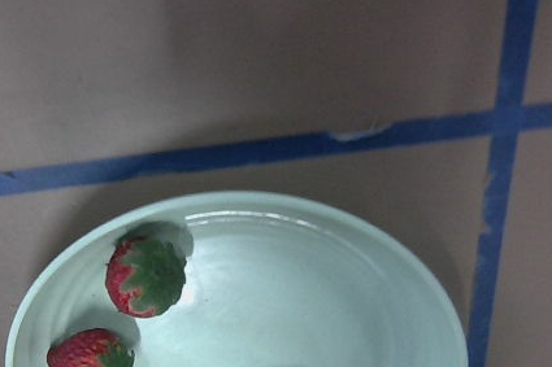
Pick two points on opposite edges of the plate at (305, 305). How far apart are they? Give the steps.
Actual size ≈ 19.1 cm
Edges: (5, 365), (466, 365)
Size in pixels = 466 - 5 = 461 px
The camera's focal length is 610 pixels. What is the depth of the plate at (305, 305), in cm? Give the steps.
Distance from the camera = focal length * actual size / size in pixels = 610 * 19.1 / 461 = 25.3 cm
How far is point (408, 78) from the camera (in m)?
0.212
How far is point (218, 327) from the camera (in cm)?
26.8
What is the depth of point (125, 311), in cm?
23.1
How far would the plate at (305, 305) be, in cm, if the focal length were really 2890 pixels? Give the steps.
Distance from the camera = focal length * actual size / size in pixels = 2890 * 19.1 / 461 = 119.7 cm
